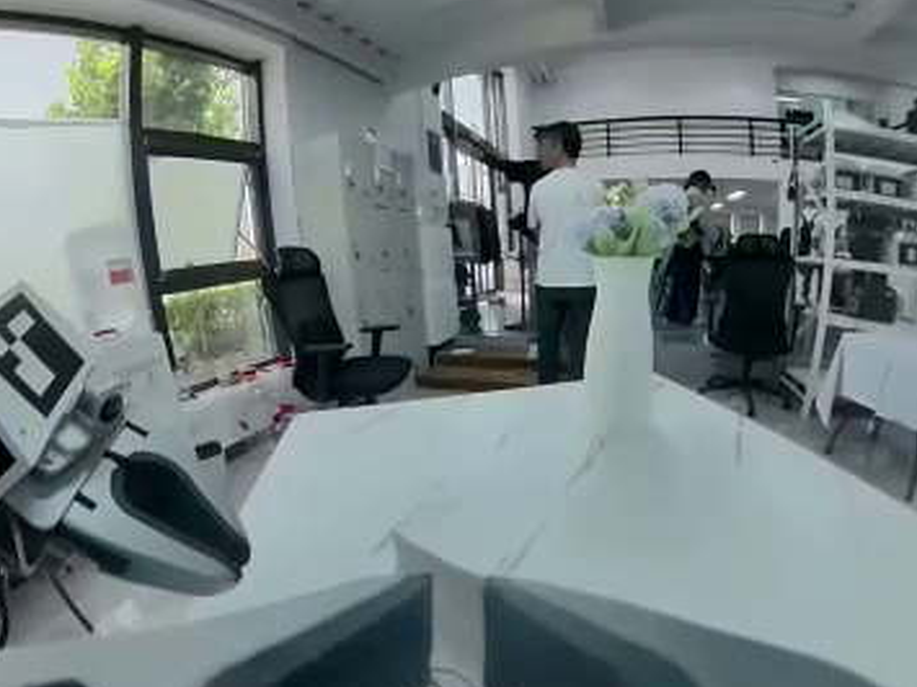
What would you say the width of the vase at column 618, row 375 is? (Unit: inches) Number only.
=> 3.3
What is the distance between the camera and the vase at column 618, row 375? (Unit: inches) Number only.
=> 18.8
